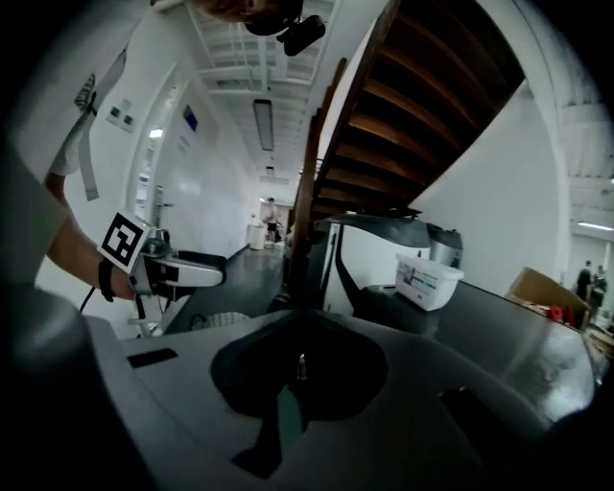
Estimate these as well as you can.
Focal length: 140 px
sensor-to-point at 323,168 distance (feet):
4.1
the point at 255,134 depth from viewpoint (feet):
7.4
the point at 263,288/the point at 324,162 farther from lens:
point at 263,288
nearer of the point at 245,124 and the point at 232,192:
point at 245,124
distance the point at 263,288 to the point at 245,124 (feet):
8.8
